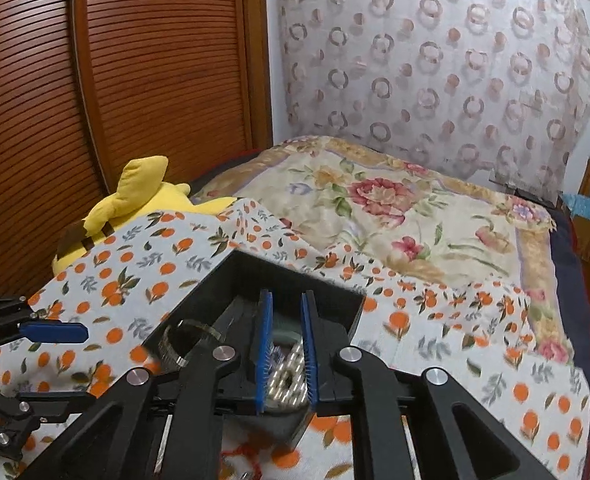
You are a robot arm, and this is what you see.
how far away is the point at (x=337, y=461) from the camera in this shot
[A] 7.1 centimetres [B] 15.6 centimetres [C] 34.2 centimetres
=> [B] 15.6 centimetres
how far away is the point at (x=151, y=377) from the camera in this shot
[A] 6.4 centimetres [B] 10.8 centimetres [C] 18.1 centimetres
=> [A] 6.4 centimetres
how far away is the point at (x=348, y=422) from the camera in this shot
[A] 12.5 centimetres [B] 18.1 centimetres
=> [B] 18.1 centimetres
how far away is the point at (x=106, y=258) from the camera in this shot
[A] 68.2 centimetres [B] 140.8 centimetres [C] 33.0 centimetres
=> [C] 33.0 centimetres
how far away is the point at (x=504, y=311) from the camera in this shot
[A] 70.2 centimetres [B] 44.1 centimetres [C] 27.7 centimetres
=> [B] 44.1 centimetres
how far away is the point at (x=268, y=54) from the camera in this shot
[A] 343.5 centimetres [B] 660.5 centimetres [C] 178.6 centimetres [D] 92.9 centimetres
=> [C] 178.6 centimetres
